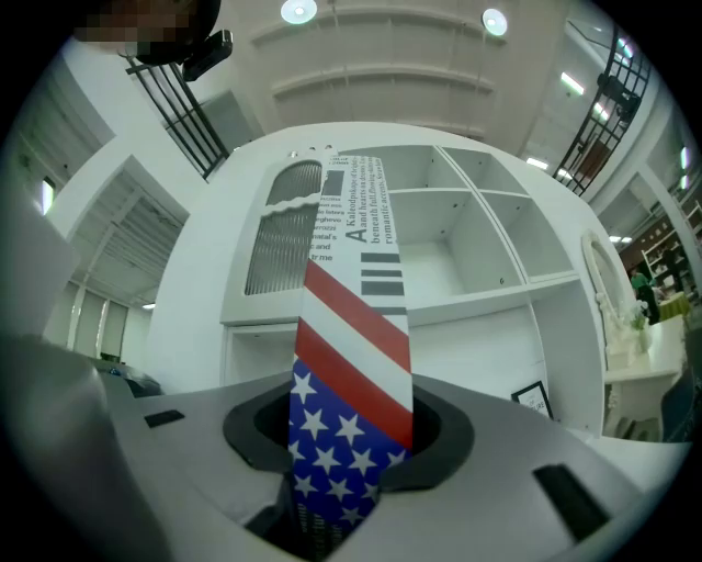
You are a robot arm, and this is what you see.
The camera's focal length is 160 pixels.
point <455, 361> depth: 449 mm
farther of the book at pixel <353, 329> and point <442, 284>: point <442, 284>
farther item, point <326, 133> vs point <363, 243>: point <326, 133>
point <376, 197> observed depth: 108 mm
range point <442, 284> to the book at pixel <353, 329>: 574 mm
